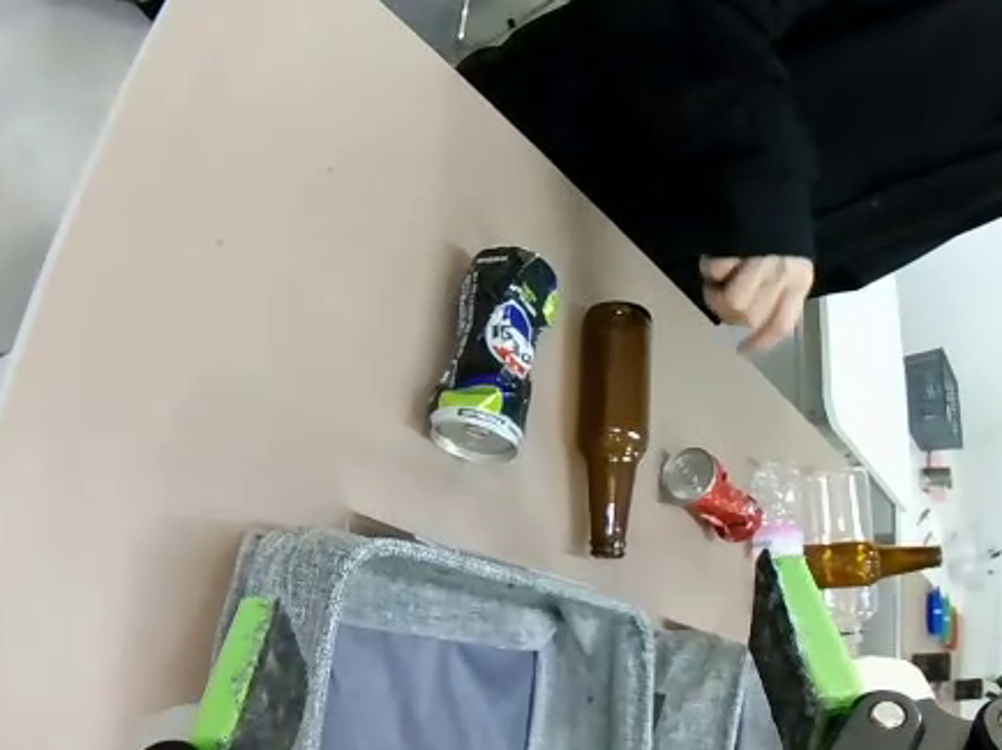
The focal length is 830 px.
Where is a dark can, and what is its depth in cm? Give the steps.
Pixel: (495, 354)
Endpoints: (466, 457), (521, 247)
Span in the image = √((521 − 466)² + (457 − 247)²) = 217 px
True span ≈ 13.7 cm
Depth = focal length × true span / span in the image = 830 × 13.7 / 217 = 52.4 cm
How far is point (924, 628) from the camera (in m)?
1.953
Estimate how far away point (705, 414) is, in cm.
82.4
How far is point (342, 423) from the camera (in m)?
0.453
